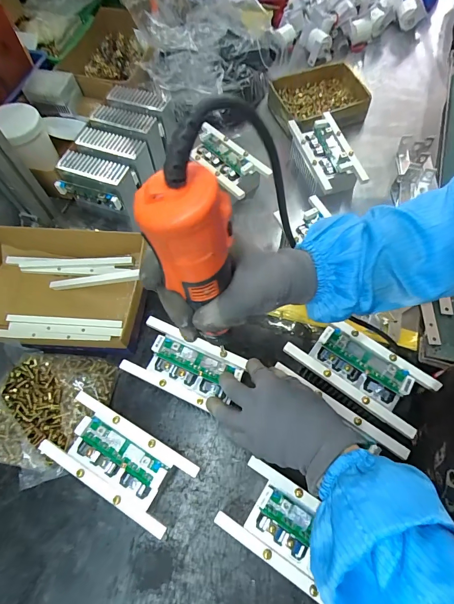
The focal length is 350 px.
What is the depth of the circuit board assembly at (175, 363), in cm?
45.2
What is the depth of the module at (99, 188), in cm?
61.0
